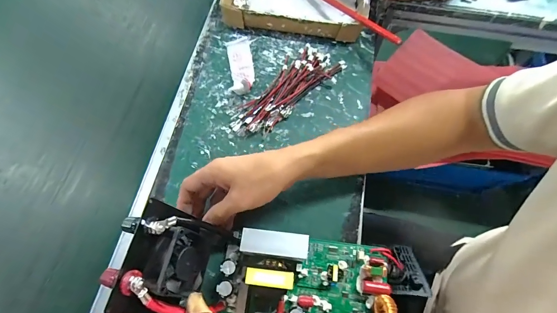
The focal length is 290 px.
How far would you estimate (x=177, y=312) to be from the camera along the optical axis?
27.3cm

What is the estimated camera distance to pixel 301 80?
1.400ft

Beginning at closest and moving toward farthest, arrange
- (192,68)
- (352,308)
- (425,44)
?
(352,308)
(192,68)
(425,44)

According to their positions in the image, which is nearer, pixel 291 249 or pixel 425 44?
pixel 291 249

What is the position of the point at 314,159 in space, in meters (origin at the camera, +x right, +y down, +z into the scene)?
(0.038, 0.003, 0.301)

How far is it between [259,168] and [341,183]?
13.1 centimetres

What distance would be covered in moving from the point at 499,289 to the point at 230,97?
0.388m

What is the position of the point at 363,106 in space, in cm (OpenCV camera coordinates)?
(12.5, -7.4, 42.2)

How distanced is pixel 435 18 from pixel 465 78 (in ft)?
1.828

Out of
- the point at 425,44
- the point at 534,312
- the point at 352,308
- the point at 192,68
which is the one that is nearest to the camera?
the point at 534,312

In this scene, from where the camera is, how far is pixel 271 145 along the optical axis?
39.7cm

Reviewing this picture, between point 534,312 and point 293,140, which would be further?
point 293,140

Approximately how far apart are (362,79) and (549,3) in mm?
389

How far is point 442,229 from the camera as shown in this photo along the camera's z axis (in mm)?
532

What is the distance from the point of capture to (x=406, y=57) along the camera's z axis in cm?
99.6

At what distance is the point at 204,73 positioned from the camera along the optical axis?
1.458ft

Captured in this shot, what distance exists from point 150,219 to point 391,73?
957 millimetres

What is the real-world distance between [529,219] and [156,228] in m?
0.345

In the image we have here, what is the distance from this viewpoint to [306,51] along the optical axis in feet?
1.497

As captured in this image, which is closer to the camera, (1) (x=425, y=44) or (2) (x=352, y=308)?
(2) (x=352, y=308)

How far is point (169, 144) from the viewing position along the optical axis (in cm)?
39.9

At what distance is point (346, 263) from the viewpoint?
0.336 metres

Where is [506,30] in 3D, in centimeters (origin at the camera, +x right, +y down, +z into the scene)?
(42.0, -23.1, 51.9)
